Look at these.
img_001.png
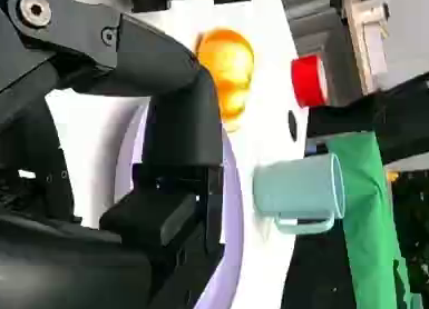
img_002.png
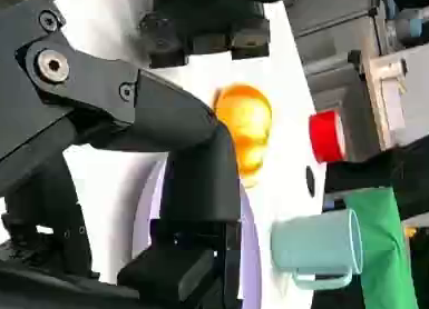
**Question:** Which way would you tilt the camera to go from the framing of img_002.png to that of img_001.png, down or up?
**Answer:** down

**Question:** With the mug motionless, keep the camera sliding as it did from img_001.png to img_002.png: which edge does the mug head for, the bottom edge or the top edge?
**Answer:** the bottom edge

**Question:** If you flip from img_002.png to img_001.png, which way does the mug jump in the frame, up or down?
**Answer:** up

